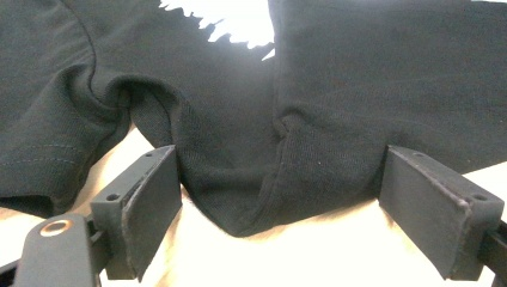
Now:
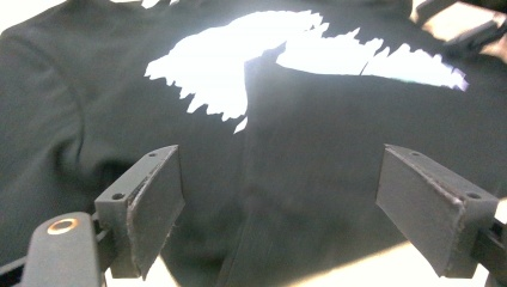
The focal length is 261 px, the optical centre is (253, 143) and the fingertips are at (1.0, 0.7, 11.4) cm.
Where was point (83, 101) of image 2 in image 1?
[93, 34]
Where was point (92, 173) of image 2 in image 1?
[106, 100]
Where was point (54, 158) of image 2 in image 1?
[64, 84]
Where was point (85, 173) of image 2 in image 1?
[99, 100]
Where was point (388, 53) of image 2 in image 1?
out of view
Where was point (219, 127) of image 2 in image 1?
[245, 54]
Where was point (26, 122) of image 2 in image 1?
[37, 58]
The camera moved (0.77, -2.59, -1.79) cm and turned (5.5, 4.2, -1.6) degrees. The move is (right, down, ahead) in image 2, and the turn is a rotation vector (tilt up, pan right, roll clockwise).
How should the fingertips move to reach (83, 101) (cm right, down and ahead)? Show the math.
Same point in image 1: (93, 34)
Lens distortion: small
Corrected for the turn = (93, 34) rotated by (-5.5, -4.2, 1.6) degrees = (75, 53)
Disparity in y = 53 − 101 = -48 px
Pixels from centre = 53 − 143 = -90 px
Depth = (focal length × move down − pixels from centre × move ahead) ÷ disparity = (261 × (-2.59) − (-90) × (-1.79)) ÷ (-48) = (-675.99 − 161.1) ÷ (-48) = -837.09 ÷ (-48) = 17.4 cm
Right of the camera ≈ -11.5 cm
Down from the camera ≈ -2.9 cm
From the fingertips = (right, down, depth) − fingertips = (-11.5, -2.9, 17.4) − (1.0, 0.7, 11.4) = (-12.5, -3.6, 6.0) cm
If I closed now, would that point be between the fingertips? no
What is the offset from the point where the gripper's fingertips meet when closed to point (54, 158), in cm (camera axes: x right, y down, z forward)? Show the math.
Same point in image 1: (64, 84)
Lens distortion: small
Corrected for the turn = (64, 84) rotated by (-5.5, -4.2, 1.6) degrees = (39, 102)
Disparity in y = 102 − 158 = -56 px
Pixels from centre = 102 − 143 = -41 px
Depth = (focal length × move down − pixels from centre × move ahead) ÷ disparity = (261 × (-2.59) − (-41) × (-1.79)) ÷ (-56) = (-675.99 − 73.39) ÷ (-56) = -749.38 ÷ (-56) = 13.4 cm
Right of the camera ≈ -10.4 cm
Down from the camera ≈ 0.8 cm
From the fingertips = (right, down, depth) − fingertips = (-10.4, 0.8, 13.4) − (1.0, 0.7, 11.4) = (-11.4, 0.1, 2.0) cm
If I closed now, would that point be between the fingertips? no
